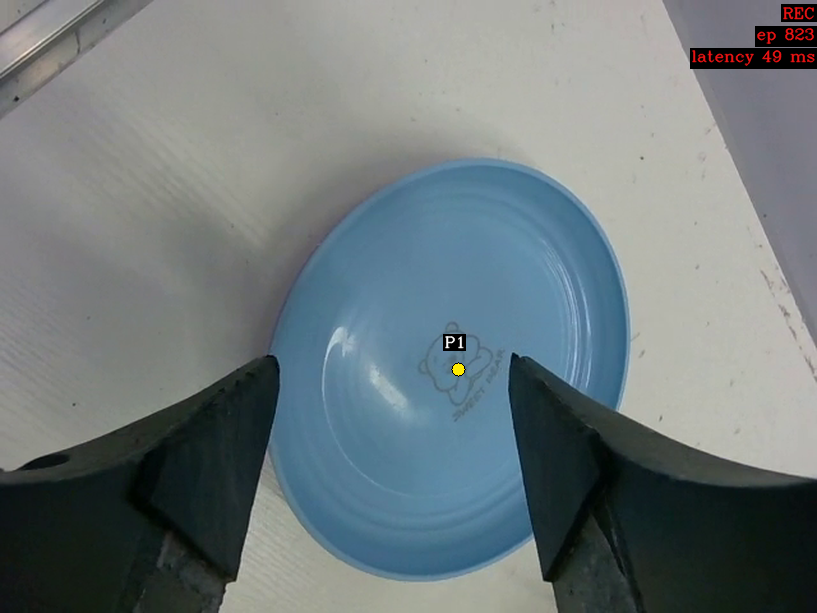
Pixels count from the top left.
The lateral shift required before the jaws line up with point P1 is 30 mm to the right.
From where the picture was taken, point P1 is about 256 mm away.
